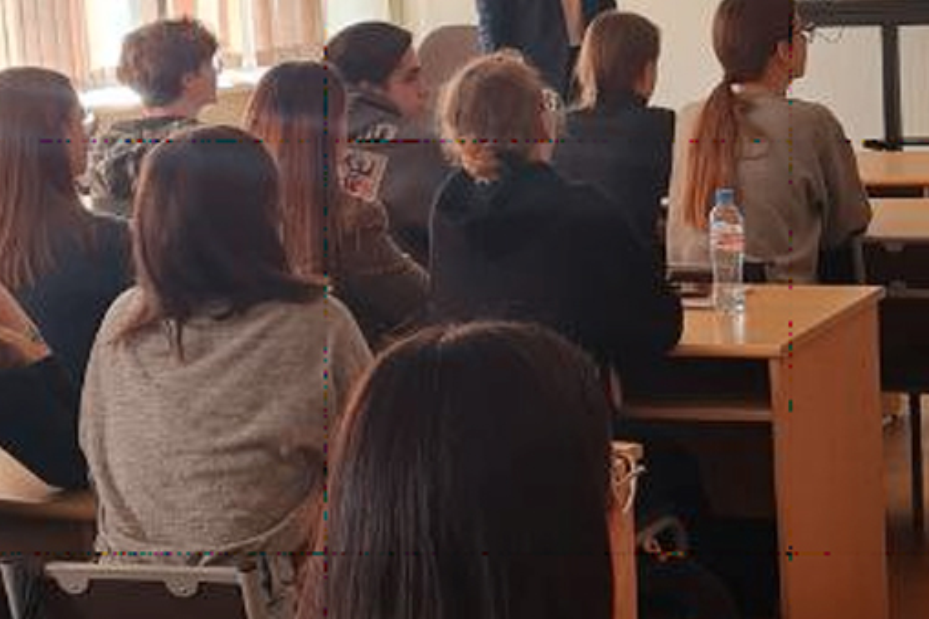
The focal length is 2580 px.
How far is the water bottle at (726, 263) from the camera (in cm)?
488.3
